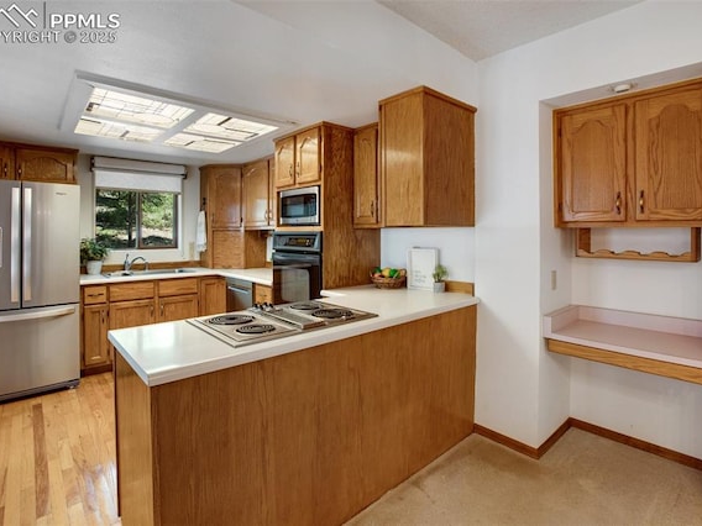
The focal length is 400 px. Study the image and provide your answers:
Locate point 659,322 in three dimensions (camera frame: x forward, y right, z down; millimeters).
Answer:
(2380, 1871, 364)

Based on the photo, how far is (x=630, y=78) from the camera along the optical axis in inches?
79.8

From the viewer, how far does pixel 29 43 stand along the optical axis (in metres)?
1.86

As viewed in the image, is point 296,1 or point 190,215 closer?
point 296,1

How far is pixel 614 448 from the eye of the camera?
250 cm

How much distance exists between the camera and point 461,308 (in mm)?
2576

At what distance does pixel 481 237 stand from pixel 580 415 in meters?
1.44

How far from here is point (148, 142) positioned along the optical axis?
3.77m

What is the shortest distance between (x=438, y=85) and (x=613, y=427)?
2483 millimetres

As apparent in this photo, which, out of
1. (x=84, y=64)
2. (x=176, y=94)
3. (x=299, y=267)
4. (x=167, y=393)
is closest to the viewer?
(x=167, y=393)

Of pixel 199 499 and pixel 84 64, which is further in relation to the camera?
pixel 84 64

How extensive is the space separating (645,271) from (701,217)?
54cm

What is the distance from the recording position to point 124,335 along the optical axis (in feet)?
5.80

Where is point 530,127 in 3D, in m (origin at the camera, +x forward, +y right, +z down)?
(2.39, 1.09, -0.82)

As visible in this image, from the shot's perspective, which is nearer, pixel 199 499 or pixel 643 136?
pixel 199 499

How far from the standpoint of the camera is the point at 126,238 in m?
4.77

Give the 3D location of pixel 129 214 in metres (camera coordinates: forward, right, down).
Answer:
(4.78, -2.61, -0.57)

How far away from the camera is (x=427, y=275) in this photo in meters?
3.05

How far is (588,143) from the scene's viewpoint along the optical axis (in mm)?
2364

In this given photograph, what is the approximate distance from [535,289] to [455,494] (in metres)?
1.24

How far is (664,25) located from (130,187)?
489 centimetres

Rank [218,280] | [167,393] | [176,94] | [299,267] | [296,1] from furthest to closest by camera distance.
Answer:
[218,280] > [299,267] > [176,94] > [296,1] > [167,393]

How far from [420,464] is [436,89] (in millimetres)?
2218
